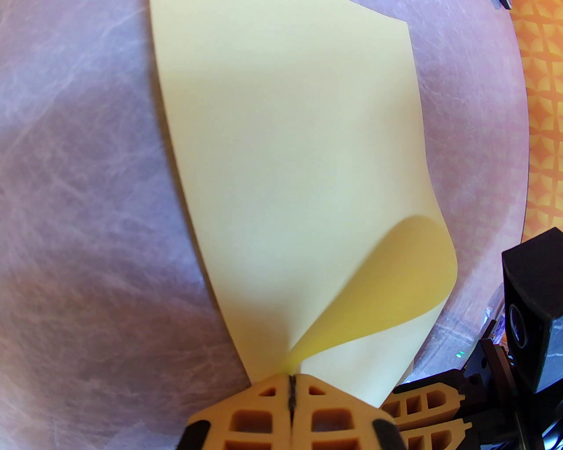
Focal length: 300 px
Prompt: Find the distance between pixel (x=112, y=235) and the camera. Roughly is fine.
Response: 5 centimeters

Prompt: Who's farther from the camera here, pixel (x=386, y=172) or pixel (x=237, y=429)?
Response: pixel (x=386, y=172)

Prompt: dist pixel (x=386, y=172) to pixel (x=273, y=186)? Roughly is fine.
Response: 5 centimeters

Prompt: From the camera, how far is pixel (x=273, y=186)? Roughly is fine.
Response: 7 centimeters

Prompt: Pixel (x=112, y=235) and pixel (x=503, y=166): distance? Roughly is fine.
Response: 29 centimeters

